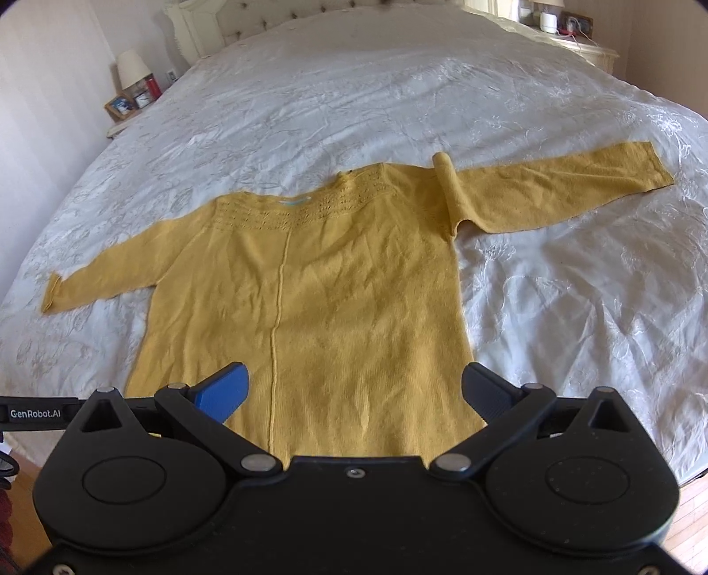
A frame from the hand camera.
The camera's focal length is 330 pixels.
### Does this frame include the tufted headboard?
Yes.

